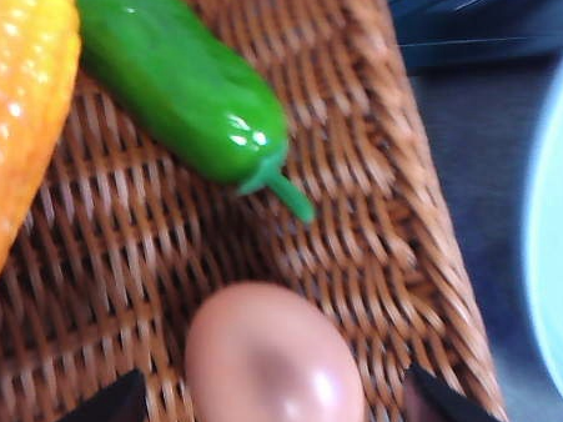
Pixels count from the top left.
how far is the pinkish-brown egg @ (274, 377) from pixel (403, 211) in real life The distance is about 58 mm.
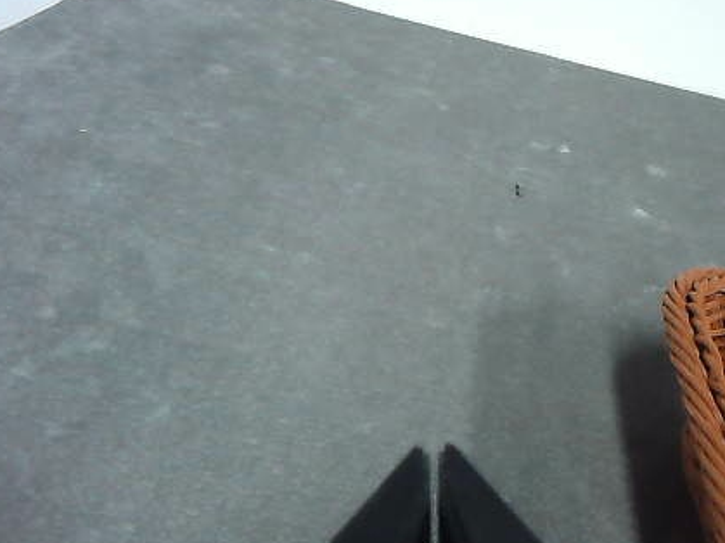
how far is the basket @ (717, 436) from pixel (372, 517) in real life The distance is about 157 mm.
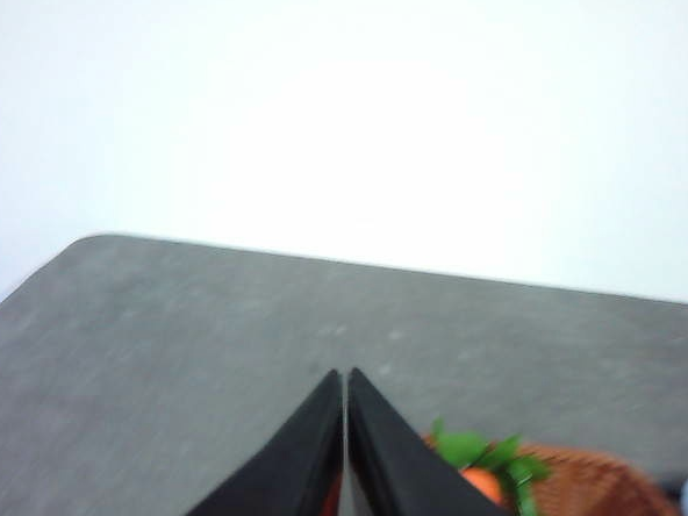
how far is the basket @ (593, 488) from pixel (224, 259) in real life The distance is about 548 mm.
